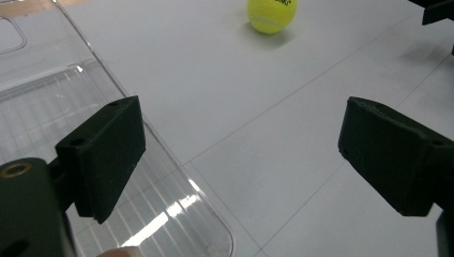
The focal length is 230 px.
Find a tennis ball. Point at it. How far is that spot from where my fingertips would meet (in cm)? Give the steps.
Where the fingertips would meet: pixel (237, 118), depth ~ 10.8 cm
Tennis ball: pixel (270, 13), depth ~ 29.4 cm
Ahead = object depth - fingertip depth = 29.4 - 10.8 = 18.6 cm
Right of the fingertips ~ 5.0 cm
Down from the fingertips ~ -14.2 cm
Total distance = sqrt(ahead**2 + right**2 + down**2) = sqrt(18.6**2 + 5.0**2 + (-14.2)**2) = 23.9 cm
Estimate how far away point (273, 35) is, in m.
0.339
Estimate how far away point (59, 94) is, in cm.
23.3
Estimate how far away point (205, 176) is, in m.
0.201
